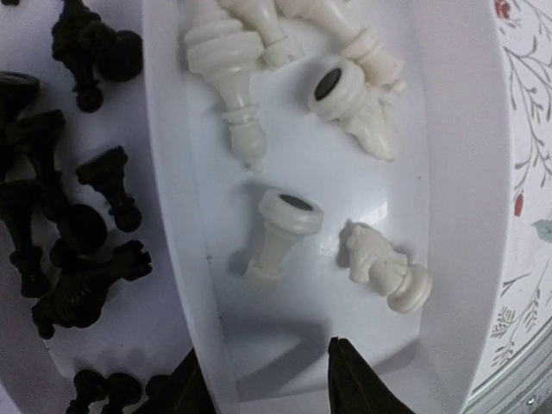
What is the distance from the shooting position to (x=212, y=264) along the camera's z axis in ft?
0.292

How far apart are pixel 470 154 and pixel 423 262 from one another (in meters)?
0.044

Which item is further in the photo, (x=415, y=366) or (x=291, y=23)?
(x=415, y=366)

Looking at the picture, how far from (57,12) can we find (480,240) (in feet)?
0.516

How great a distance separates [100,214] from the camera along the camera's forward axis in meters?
0.081

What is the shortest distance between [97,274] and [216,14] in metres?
0.083

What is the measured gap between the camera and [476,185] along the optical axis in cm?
7.5

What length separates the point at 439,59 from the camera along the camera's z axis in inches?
3.08

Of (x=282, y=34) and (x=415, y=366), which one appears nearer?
(x=282, y=34)

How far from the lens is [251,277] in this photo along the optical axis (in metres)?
0.087

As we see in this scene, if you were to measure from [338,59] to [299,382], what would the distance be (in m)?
0.115

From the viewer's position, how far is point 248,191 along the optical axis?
3.39 inches

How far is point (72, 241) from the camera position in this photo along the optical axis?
0.073 m

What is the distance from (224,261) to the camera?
0.089 meters

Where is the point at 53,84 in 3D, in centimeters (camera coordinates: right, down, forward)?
(-7.1, -3.8, 7.1)

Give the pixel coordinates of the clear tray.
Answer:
(458, 173)

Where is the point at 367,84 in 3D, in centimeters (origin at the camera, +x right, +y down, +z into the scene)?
(2.9, -3.7, 8.3)
